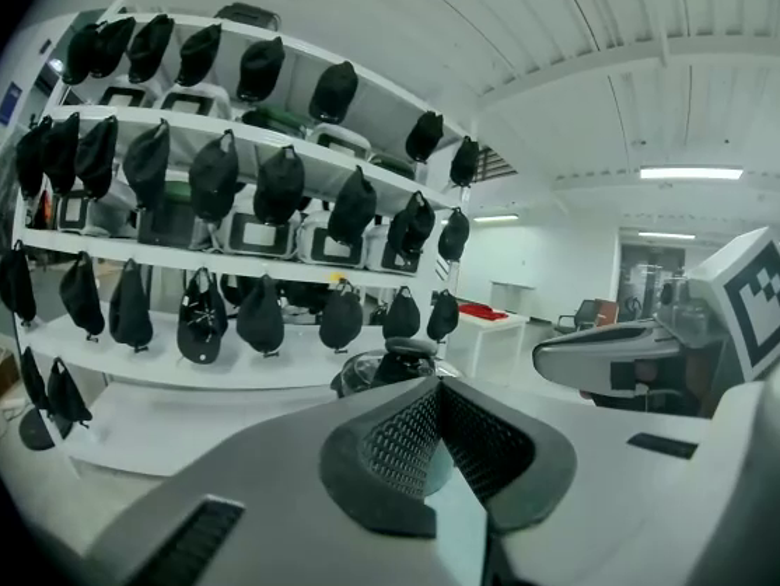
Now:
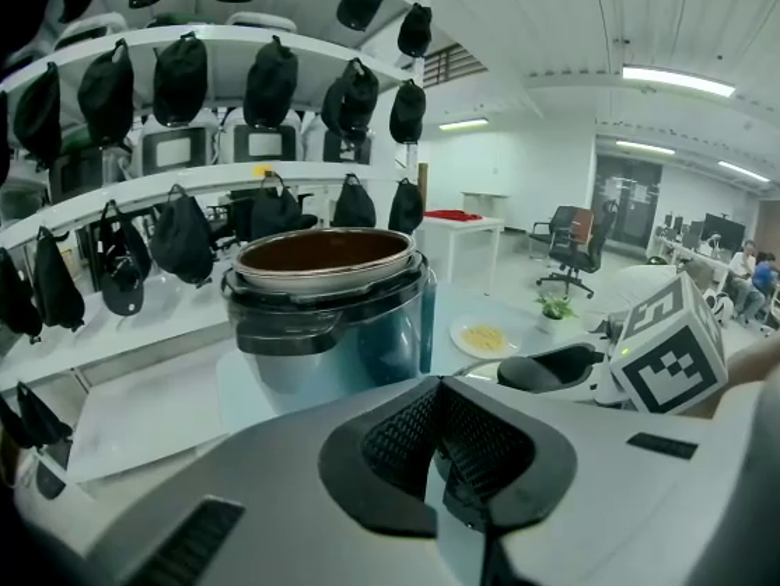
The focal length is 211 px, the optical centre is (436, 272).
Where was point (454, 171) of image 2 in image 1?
[484, 261]
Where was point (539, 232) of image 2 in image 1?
[564, 324]
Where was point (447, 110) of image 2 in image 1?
[482, 205]
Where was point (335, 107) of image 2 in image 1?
[400, 234]
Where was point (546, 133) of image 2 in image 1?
[572, 229]
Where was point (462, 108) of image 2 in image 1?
[495, 204]
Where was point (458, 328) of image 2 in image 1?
hidden
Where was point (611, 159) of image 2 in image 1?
[635, 247]
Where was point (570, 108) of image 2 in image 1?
[594, 204]
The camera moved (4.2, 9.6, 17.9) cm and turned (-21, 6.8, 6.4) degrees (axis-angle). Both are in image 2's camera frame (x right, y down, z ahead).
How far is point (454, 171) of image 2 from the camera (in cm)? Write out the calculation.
Same point in image 1: (484, 261)
Lens distortion: small
Corrected for the turn = (484, 261) rotated by (21, -6.8, -6.4) degrees = (455, 175)
Shift in y = 175 − 171 = 4 px, too small to triangulate
Depth by eye ≈ 449.4 cm
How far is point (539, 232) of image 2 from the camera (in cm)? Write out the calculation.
Same point in image 1: (564, 324)
Lens distortion: too large to triangulate
Depth by eye ≈ 361.8 cm
